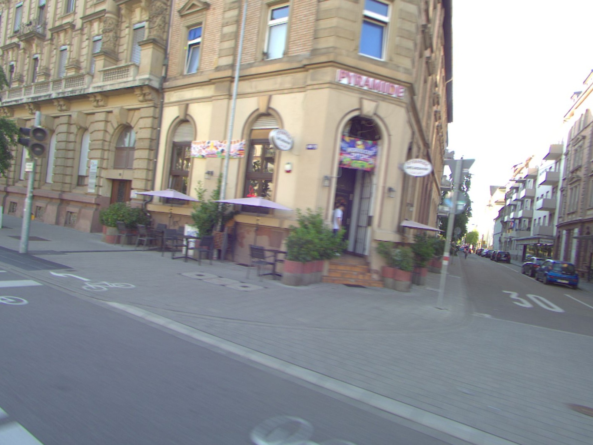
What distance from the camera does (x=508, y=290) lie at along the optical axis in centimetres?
1561

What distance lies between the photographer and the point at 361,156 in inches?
450

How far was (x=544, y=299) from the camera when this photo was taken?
13.9 metres

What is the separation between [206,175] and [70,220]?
1003cm

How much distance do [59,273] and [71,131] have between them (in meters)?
14.1

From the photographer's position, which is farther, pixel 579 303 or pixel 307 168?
pixel 579 303

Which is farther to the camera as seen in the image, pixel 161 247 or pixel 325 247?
pixel 161 247

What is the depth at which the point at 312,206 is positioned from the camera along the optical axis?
10968 mm

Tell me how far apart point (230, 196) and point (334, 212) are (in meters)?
3.74

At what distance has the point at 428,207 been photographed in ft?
85.6

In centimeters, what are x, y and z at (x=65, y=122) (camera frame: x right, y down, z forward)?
(-1188, -491, 1924)

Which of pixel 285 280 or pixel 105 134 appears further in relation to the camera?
pixel 105 134

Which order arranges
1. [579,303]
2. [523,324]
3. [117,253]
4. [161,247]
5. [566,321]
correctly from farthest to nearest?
[579,303] > [161,247] > [117,253] > [566,321] > [523,324]

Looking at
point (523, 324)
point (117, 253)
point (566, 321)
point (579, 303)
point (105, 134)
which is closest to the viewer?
point (523, 324)

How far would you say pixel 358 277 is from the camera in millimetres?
11081

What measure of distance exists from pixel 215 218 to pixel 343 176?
4.66 meters

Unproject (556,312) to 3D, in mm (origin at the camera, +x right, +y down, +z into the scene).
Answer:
(8160, 2697, 11221)

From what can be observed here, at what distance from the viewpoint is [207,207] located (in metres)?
12.4

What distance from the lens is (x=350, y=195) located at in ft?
43.1

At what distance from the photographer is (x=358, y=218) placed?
40.8ft

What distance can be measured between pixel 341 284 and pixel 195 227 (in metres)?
5.29

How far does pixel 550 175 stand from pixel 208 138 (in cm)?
3808

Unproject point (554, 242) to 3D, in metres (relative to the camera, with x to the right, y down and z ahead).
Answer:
(26.02, 1.94, 36.24)
